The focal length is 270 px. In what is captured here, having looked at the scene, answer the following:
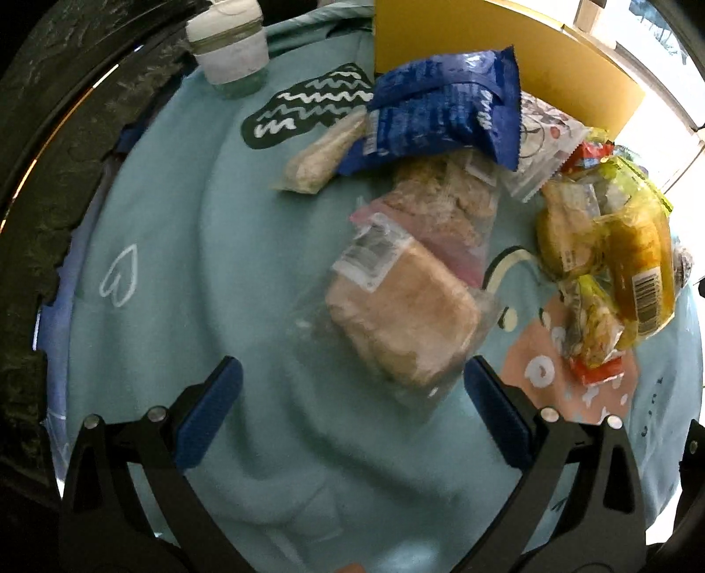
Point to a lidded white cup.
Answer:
[231,49]

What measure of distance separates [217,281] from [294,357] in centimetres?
6.6

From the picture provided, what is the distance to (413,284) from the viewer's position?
0.108m

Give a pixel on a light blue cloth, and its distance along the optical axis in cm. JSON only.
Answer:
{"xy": [185, 247], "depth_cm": 15.6}

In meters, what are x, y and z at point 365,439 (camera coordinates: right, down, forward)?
(0.007, 0.078, 0.117)

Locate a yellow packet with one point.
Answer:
(635, 256)

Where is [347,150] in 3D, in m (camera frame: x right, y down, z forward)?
(-0.003, -0.087, 0.166)

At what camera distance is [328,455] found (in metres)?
0.113

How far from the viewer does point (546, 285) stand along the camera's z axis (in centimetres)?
14.4

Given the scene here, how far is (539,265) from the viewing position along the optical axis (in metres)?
0.149

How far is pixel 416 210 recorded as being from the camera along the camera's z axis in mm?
136

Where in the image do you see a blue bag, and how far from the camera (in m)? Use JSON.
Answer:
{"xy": [441, 110], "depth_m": 0.111}

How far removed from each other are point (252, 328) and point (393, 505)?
12.2cm

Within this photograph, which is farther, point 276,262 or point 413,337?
point 276,262

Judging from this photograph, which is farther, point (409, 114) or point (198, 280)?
point (198, 280)

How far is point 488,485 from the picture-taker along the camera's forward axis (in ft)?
0.337

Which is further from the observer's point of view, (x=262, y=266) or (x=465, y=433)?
(x=262, y=266)

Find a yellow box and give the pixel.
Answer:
[470,28]

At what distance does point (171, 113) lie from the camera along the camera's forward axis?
0.199 m

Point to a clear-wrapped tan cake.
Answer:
[401,318]

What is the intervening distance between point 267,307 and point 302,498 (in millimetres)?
106

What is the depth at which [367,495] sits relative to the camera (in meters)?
0.105

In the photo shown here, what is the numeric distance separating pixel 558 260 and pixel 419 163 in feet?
0.351
